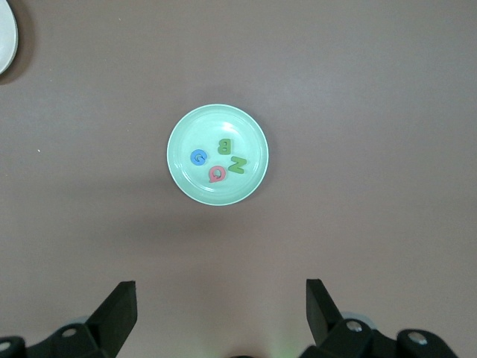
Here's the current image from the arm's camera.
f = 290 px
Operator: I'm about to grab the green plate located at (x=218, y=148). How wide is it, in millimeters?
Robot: 197 millimeters
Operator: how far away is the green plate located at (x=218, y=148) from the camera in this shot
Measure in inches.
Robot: 22.9 inches
